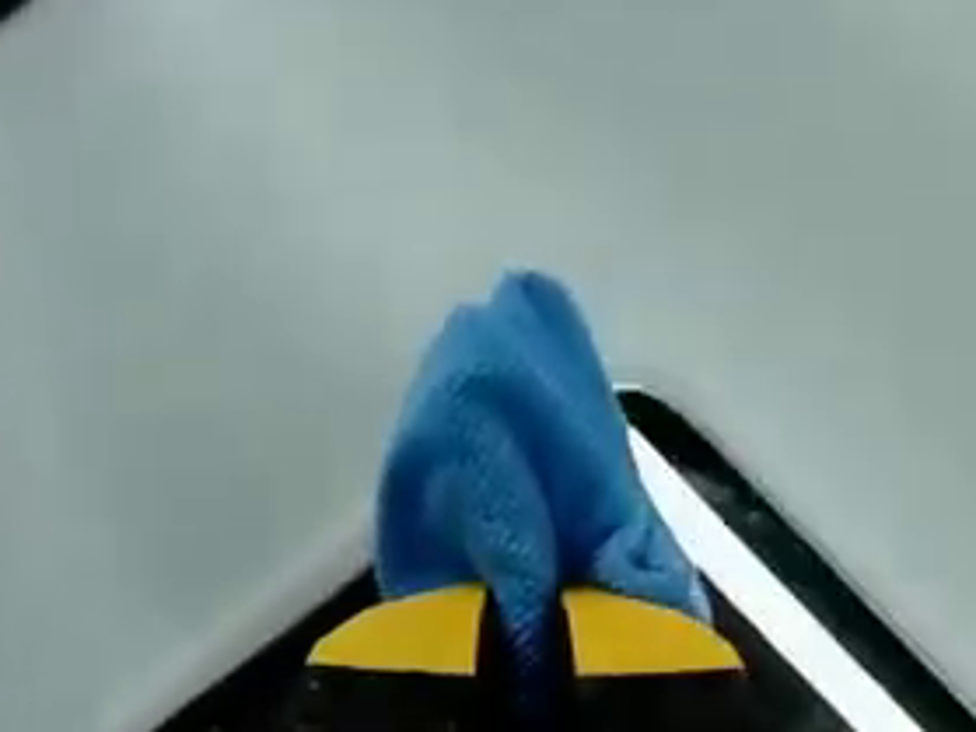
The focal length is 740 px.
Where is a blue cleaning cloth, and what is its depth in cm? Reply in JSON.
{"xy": [508, 481], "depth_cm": 11.6}
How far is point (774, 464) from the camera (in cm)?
13.8
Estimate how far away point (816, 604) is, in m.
0.122
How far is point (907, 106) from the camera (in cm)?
16.6
